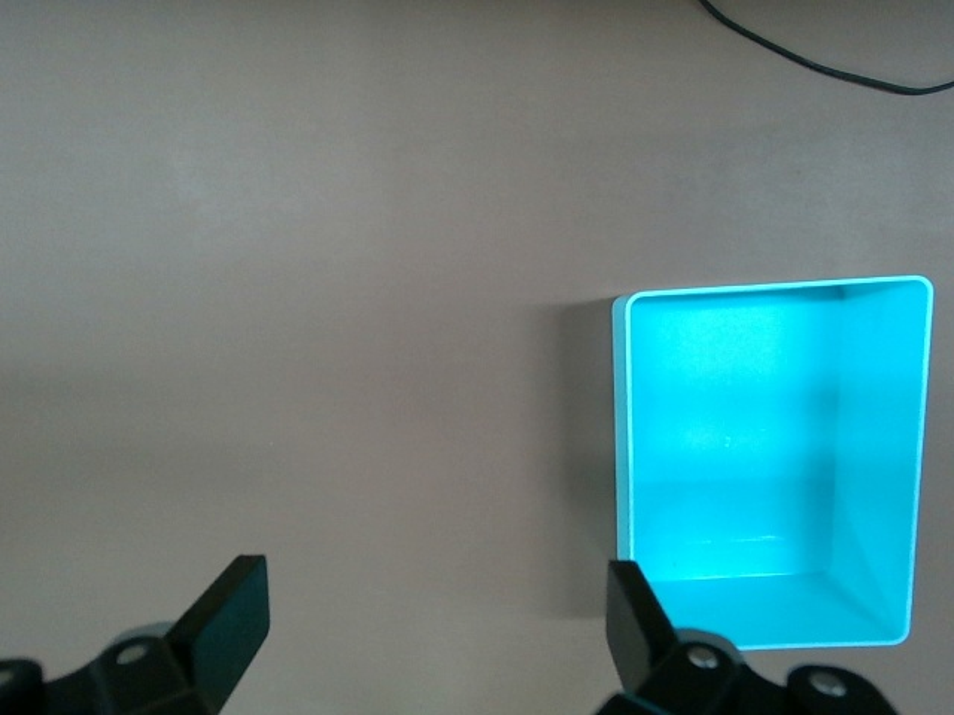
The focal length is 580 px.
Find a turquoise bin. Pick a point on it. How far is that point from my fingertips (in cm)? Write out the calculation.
Where the fingertips would meet: pixel (442, 569), depth ≈ 16.4 cm
Turquoise bin: pixel (769, 401), depth ≈ 56.1 cm
Forward = object depth - fingertip depth = 56.1 - 16.4 = 39.7 cm
Right of the fingertips ≈ 29.4 cm
Down from the fingertips ≈ -1.9 cm
Straight-line distance = √(forward² + right² + down²) = √(39.7² + 29.4² + (-1.9)²) = 49.4 cm
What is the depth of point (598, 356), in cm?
55.8
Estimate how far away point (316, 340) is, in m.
0.559
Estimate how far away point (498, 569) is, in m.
0.596
